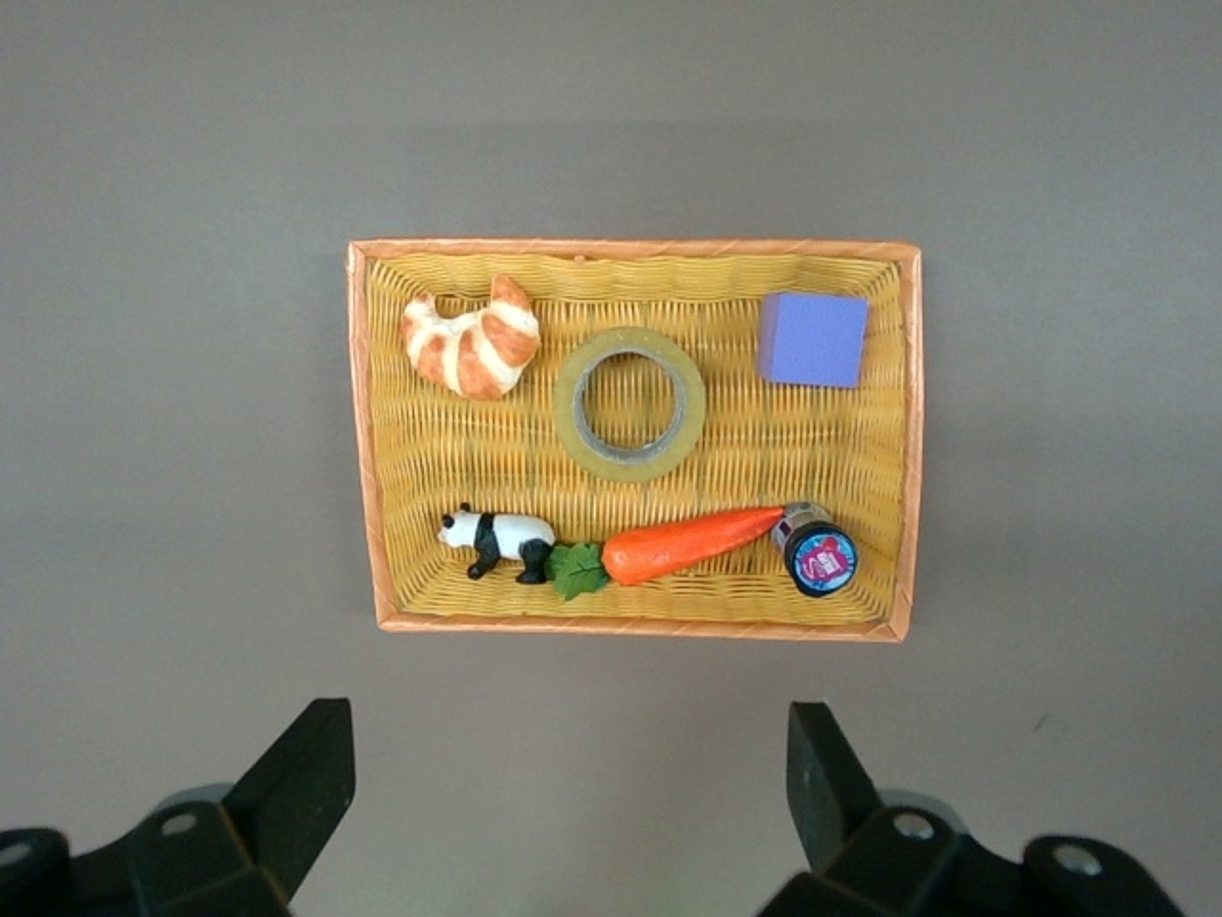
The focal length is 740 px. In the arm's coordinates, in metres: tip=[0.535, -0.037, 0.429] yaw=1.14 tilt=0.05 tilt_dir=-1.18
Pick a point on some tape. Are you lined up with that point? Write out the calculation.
Tape: at (617, 463)
Going straight down, the gripper lands at: (622, 482)
Error right in the picture ≈ -0.003 m
Error up in the picture ≈ 0.015 m
Picture right, in the arm's axes = (cos(yaw), sin(yaw)) = (cos(1.14), sin(1.14)) = (0.418, 0.909)
Picture up, in the arm's axes = (-sin(yaw), cos(yaw)) = (-0.909, 0.418)
Move = error right × picture right + error up × picture up = -0.003 × (0.418, 0.909) + 0.015 × (-0.909, 0.418) = (-0.015, 0.004) m
Target = tip + move = (0.535, -0.037) + (-0.015, 0.004) = (0.520, -0.033) m
Distance to move = √((-0.015)² + 0.004²) = 0.016 m
Lined up (within 0.02 m)? 0.016 < 0.02, so yes
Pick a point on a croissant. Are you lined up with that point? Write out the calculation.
Croissant: at (478, 354)
Going straight down, the gripper lands at: (622, 482)
Error right in the picture ≈ -0.100 m
Error up in the picture ≈ 0.098 m
Picture right, in the arm's axes = (cos(yaw), sin(yaw)) = (cos(1.14), sin(1.14)) = (0.418, 0.909)
Picture up, in the arm's axes = (-sin(yaw), cos(yaw)) = (-0.909, 0.418)
Move = error right × picture right + error up × picture up = -0.100 × (0.418, 0.909) + 0.098 × (-0.909, 0.418) = (-0.131, -0.050) m
Target = tip + move = (0.535, -0.037) + (-0.131, -0.050) = (0.404, -0.087) m
Distance to move = √((-0.131)² + (-0.050)²) = 0.140 m
Lined up (within 0.02 m)? 0.140 ≥ 0.02, so no
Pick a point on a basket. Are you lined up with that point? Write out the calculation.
Basket: at (778, 444)
Going straight down, the gripper lands at: (622, 482)
Error right in the picture ≈ 0.122 m
Error up in the picture ≈ 0.024 m
Picture right, in the arm's axes = (cos(yaw), sin(yaw)) = (cos(1.14), sin(1.14)) = (0.418, 0.909)
Picture up, in the arm's axes = (-sin(yaw), cos(yaw)) = (-0.909, 0.418)
Move = error right × picture right + error up × picture up = 0.122 × (0.418, 0.909) + 0.024 × (-0.909, 0.418) = (0.029, 0.121) m
Target = tip + move = (0.535, -0.037) + (0.029, 0.121) = (0.564, 0.084) m
Distance to move = √(0.029² + 0.121²) = 0.124 m
Lined up (within 0.02 m)? 0.124 ≥ 0.02, so no
